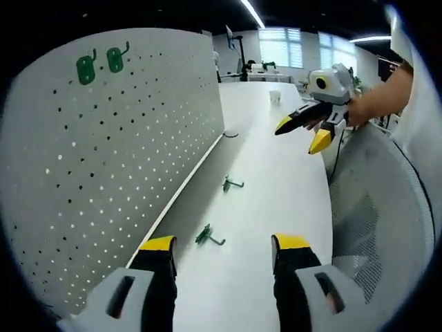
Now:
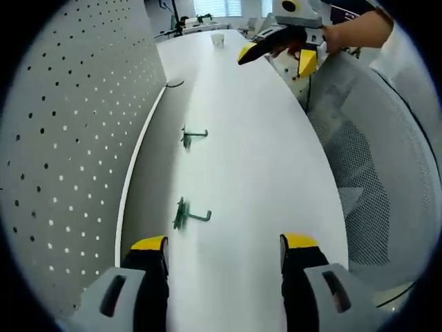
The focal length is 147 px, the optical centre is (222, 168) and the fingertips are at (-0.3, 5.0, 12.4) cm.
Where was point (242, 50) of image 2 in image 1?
[281, 122]
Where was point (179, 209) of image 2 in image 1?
[204, 231]
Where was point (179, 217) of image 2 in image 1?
[202, 236]
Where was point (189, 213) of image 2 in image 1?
[210, 235]
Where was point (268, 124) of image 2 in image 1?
[291, 187]
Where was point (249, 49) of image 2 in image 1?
[286, 122]
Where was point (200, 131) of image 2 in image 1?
[239, 182]
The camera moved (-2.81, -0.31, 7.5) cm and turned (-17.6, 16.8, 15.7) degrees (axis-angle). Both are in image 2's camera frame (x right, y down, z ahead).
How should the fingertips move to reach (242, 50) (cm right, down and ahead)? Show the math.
Same point in image 1: (281, 122)
Lens distortion: large, but it mostly cancels out here
With the camera's turn undone = (281, 122) rotated by (17.6, -16.8, -15.7) degrees = (219, 60)
Parallax in x = 219 − 242 = -23 px
Pixels from centre = 219 − 222 = -3 px
Depth = (focal length × move right − pixels from centre × move ahead) ÷ parallax = (147 × (-2.81) − (-3) × 7.5) ÷ (-23) = (-413.07 − (-22.5)) ÷ (-23) = -390.57 ÷ (-23) = 17.0 cm
Right of the camera ≈ 3.1 cm
Down from the camera ≈ -18.1 cm
Offset = (right, down, depth) − fingertips = (3.1, -18.1, 17.0) − (-0.3, 5.0, 12.4) = (3.4, -23.1, 4.6) cm
Between the fingers? no
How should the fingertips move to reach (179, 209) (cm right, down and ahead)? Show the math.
Same point in image 1: (204, 231)
Lens distortion: too large to triangulate
Estimated depth ≈ 17.7 cm
Right of the camera ≈ -5.5 cm
Down from the camera ≈ 5.2 cm
Offset = (right, down, depth) − fingertips = (-5.5, 5.2, 17.7) − (-0.3, 5.0, 12.4) = (-5.2, 0.2, 5.3) cm
Between the fingers? no
